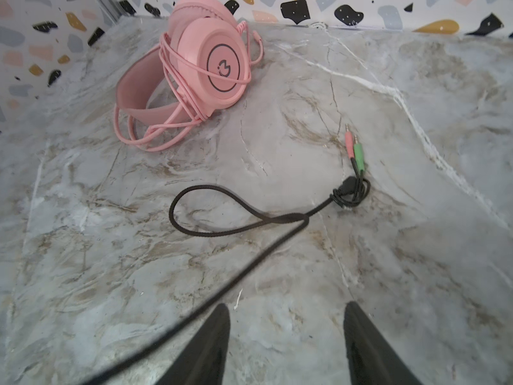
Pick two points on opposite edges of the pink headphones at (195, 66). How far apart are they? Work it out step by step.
Actual span ≈ 21.0 cm
Edges: (138, 145), (232, 17)
Apparent span = √((232 − 138)² + (145 − 17)²) = 159 px
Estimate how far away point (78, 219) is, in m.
0.29
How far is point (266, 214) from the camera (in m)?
0.24
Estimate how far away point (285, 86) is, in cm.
32.2
